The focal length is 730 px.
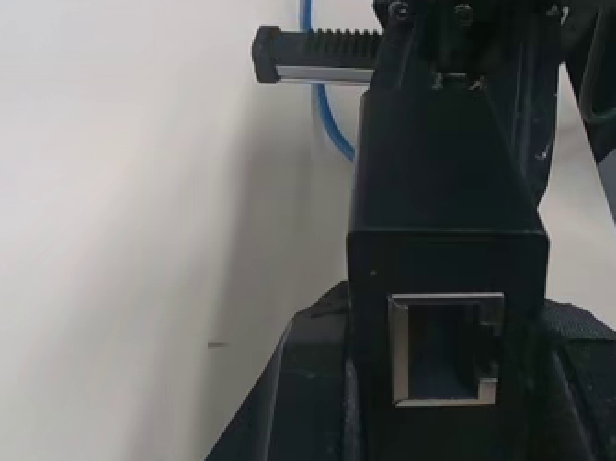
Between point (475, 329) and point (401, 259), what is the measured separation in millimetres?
11

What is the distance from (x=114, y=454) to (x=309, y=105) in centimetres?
20.2

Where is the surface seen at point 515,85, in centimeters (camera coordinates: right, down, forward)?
(4.2, -2.9, 14.5)

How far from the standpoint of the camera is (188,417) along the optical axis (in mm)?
203

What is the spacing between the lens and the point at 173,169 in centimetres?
28.7

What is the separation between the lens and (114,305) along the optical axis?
22.8 centimetres

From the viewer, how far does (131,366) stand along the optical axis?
8.34 inches

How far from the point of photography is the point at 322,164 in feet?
1.02

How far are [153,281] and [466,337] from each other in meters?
0.17

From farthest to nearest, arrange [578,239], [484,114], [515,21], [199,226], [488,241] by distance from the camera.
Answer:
[578,239]
[199,226]
[515,21]
[484,114]
[488,241]

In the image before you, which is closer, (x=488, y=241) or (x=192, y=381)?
(x=488, y=241)

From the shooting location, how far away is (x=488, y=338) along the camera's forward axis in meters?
0.08

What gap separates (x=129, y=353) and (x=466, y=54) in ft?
0.42

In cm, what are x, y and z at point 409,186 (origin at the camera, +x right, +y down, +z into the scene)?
(1.2, -0.5, 8.2)

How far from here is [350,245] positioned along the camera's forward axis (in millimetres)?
76

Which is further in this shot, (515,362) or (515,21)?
(515,21)

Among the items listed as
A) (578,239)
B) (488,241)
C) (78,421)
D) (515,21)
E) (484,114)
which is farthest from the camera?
(578,239)

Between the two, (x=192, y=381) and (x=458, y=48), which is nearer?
(x=458, y=48)

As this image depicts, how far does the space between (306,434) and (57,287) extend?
0.587ft

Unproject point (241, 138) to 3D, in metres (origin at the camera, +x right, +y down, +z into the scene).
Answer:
(-0.028, -0.039, 0.313)

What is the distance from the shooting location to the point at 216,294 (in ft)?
0.79

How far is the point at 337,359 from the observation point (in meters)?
0.08

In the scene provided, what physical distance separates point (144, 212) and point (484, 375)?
0.667 feet
